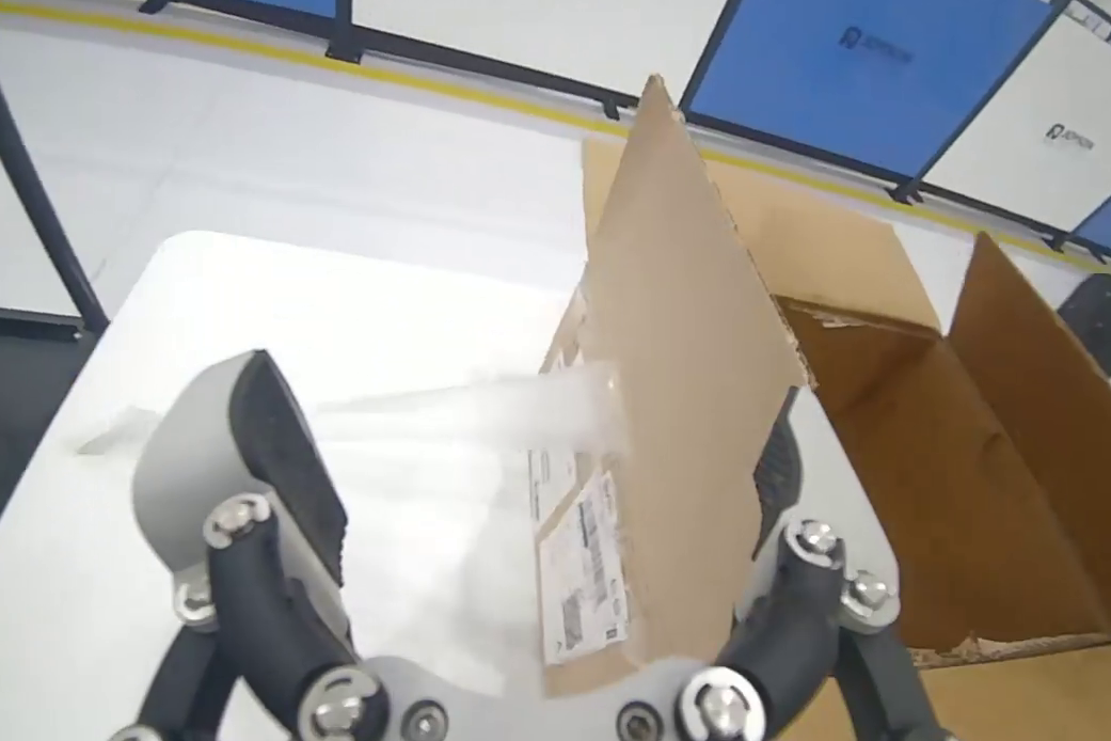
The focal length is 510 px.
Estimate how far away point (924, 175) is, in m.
2.772
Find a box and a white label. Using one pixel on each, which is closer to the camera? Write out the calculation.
Box: at (1040, 525), depth ≈ 30.9 cm
White label: at (585, 615), depth ≈ 26.1 cm
Compare the depths: 26.1 < 30.9
Answer: white label
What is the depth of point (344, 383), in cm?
41.4
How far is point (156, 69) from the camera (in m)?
1.669
